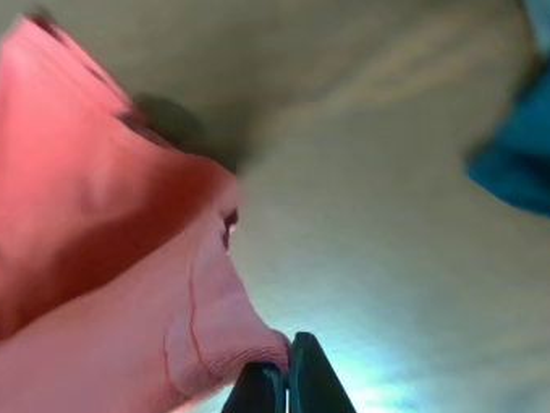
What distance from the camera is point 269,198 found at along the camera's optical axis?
1.078ft

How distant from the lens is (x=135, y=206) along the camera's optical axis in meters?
0.340

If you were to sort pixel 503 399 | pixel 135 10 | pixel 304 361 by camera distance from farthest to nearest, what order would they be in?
1. pixel 135 10
2. pixel 503 399
3. pixel 304 361

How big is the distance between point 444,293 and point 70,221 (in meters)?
0.243

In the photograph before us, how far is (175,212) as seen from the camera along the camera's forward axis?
13.20 inches

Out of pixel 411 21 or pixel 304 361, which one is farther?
pixel 411 21

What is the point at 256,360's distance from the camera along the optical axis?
82 mm

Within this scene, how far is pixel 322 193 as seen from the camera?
1.052 ft

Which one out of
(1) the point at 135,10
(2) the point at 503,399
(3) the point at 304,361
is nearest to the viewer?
(3) the point at 304,361

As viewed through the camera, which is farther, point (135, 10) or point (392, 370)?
point (135, 10)

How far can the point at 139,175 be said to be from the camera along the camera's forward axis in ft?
1.104

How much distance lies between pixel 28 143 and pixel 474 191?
292mm

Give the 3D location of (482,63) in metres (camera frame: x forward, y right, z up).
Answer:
(0.297, 0.120, 0.082)

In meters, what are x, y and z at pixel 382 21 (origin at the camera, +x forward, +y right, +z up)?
(0.309, 0.064, 0.110)

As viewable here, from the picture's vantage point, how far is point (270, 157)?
32.7 cm

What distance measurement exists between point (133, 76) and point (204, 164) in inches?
3.06

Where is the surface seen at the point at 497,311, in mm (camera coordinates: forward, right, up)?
(301, 127, -60)

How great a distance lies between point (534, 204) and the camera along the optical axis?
0.874 feet

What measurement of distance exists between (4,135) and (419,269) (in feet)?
0.953

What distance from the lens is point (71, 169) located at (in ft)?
1.147

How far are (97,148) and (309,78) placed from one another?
0.474ft

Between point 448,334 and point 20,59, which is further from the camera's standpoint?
point 20,59

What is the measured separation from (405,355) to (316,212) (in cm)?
9.9
